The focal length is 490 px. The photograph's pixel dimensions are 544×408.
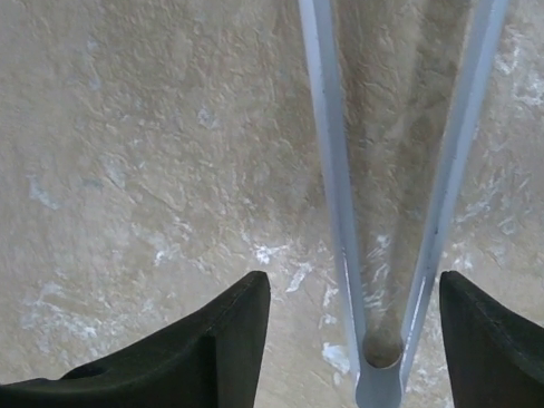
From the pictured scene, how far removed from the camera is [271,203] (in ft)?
0.532

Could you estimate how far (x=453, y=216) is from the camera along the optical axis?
0.499 ft

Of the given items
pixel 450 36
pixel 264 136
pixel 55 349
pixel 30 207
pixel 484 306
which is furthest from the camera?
pixel 55 349

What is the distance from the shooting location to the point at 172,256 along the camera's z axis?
0.177 m

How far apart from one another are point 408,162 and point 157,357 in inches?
3.79

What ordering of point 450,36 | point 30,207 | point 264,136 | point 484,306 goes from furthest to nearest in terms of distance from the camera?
point 30,207 → point 264,136 → point 450,36 → point 484,306

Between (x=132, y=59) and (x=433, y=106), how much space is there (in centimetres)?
8.9

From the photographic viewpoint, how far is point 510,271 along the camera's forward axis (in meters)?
0.156

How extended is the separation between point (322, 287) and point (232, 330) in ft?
0.230

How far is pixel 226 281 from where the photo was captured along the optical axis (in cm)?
17.7

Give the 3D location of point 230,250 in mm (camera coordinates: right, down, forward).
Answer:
(-14, 16, 172)

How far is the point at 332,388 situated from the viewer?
189mm

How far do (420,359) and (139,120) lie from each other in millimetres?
130

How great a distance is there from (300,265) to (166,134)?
61mm

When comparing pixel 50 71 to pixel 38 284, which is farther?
pixel 38 284

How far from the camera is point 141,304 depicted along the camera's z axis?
0.613 ft

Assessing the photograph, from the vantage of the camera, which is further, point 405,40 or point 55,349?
point 55,349

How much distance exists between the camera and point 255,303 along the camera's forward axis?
0.128 m

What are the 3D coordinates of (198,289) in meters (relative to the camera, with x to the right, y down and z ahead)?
(-0.025, 0.031, 0.180)

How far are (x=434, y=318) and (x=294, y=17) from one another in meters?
0.112

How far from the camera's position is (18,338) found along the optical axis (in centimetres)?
20.3

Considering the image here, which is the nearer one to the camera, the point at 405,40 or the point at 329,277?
the point at 405,40

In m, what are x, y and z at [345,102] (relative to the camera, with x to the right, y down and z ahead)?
(0.022, -0.030, 0.144)
